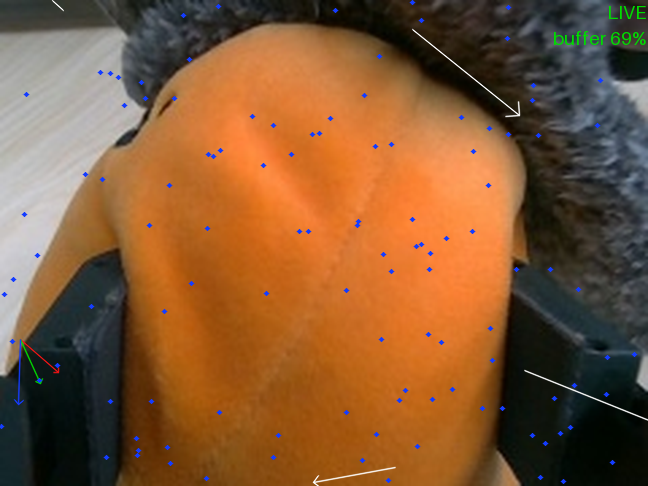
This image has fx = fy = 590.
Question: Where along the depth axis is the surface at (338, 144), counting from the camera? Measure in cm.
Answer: 7.9 centimeters

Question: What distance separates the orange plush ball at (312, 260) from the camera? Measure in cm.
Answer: 7.6 centimeters

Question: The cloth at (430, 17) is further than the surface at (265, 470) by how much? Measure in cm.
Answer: 2.4 centimeters

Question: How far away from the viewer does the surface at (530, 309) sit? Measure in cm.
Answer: 8.4 centimeters

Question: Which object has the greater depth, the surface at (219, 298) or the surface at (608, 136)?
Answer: the surface at (608, 136)

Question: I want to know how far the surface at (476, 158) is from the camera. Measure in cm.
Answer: 8.4 centimeters

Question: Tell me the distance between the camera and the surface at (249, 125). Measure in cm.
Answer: 8.0 centimeters

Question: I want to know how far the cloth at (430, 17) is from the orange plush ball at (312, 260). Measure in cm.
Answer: 4.8 centimeters

